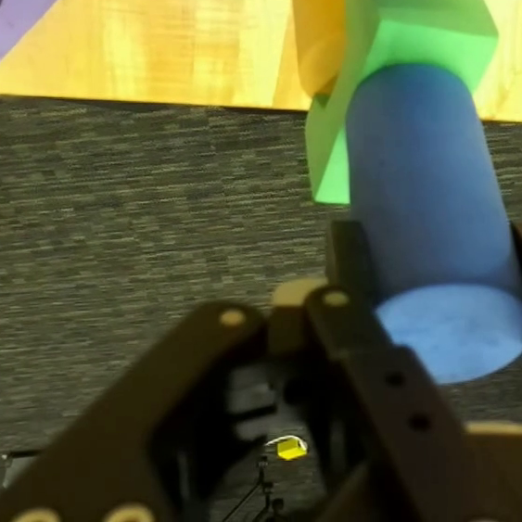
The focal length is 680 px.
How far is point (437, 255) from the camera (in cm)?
14.7
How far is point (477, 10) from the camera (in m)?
0.19
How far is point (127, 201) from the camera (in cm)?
222.4
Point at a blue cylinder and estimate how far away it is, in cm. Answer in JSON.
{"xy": [426, 196], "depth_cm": 15.8}
